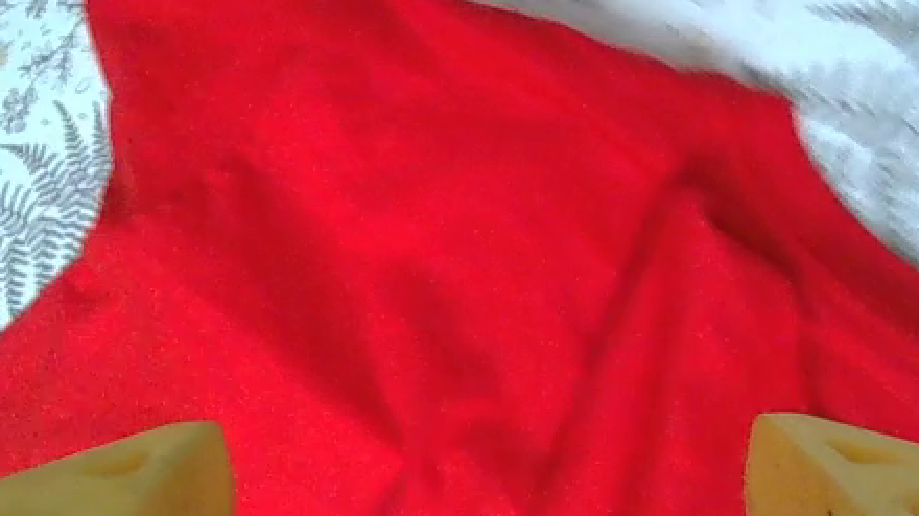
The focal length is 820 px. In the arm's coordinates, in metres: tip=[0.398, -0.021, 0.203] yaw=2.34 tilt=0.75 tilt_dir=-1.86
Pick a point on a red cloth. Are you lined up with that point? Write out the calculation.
Red cloth: at (485, 272)
Going straight down, the gripper lands at: (719, 362)
Offset right in the image ≈ -0.080 m
Offset up in the image ≈ 0.029 m
Image right, in the arm's axes = (cos(yaw), sin(yaw)) = (cos(2.34), sin(2.34)) = (-0.696, 0.718)
Image up, in the arm's axes = (-sin(yaw), cos(yaw)) = (-0.718, -0.696)
Move = offset right × image right + offset up × image up = -0.080 × (-0.696, 0.718) + 0.029 × (-0.718, -0.696) = (0.035, -0.078) m
New position = tip + move = (0.398, -0.021) + (0.035, -0.078) = (0.433, -0.099) m
Length of the move = √(0.035² + (-0.078)²) = 0.085 m
Lined up (within 0.02 m)? 0.085 ≥ 0.02, so no
